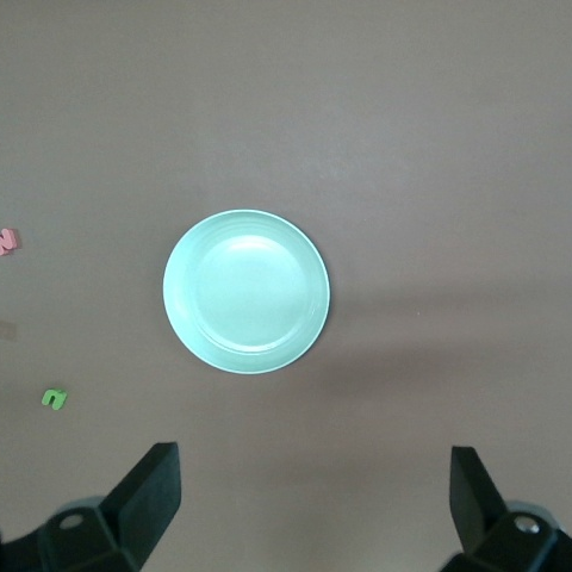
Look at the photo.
Exercise: find the lateral displacement from the fingertips to the green plate @ (246,292). It's 0.113 metres left.
Would the gripper still be short of the green plate @ (246,292) after advancing 0.89 metres in the direction it points? (yes/no) No.
